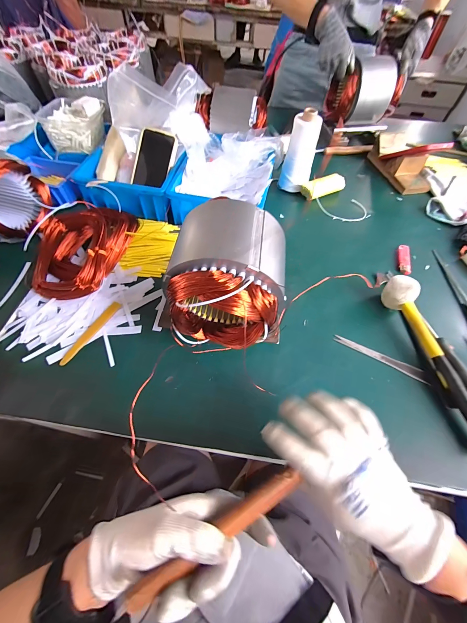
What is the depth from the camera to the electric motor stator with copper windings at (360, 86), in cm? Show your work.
Edges: (329, 87), (403, 87)
True span across the view ≈ 22.8 cm
Span in pixels = 403 - 329 = 74 px
Focal length ≈ 250 px
Distance = focal length * true span / span in pixels = 250 * 22.8 / 74 = 77.0 cm
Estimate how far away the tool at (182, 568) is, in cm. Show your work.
Edges: (125, 606), (298, 473)
True span across the view ≈ 20.1 cm
Span in pixels = sqrt((298 - 125)^2 + (606 - 473)^2) = 218 px
Distance = focal length * true span / span in pixels = 250 * 20.1 / 218 = 23.1 cm
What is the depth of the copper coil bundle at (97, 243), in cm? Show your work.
Edges: (41, 229), (137, 229)
True span across the view ≈ 18.4 cm
Span in pixels = 137 - 41 = 96 px
Distance = focal length * true span / span in pixels = 250 * 18.4 / 96 = 47.9 cm
